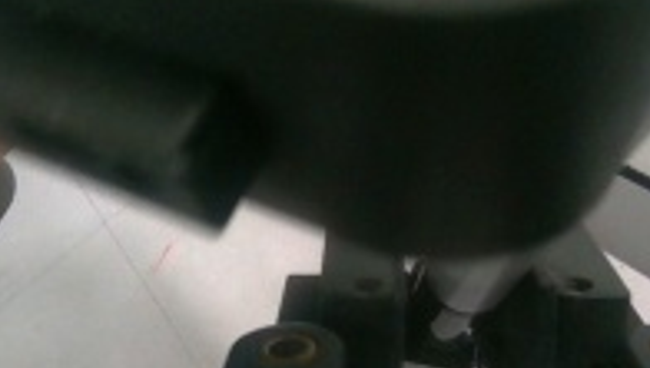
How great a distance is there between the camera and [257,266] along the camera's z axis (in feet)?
0.814

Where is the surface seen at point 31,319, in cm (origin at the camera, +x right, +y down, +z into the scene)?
(-10.9, 5.1, 27.8)

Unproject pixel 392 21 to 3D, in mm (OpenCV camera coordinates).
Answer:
(4, -9, 41)

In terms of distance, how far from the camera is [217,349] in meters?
0.232

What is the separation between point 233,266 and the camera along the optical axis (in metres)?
0.252

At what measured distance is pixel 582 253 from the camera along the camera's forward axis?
10.0 centimetres

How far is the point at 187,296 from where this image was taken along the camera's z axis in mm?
253

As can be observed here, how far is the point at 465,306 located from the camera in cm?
10.9

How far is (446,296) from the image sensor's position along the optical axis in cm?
10.8

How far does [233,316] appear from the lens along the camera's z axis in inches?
9.36

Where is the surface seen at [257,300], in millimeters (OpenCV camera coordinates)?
(-22, 38, 239)

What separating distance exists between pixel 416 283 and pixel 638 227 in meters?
0.112

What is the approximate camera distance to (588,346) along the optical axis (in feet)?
0.297
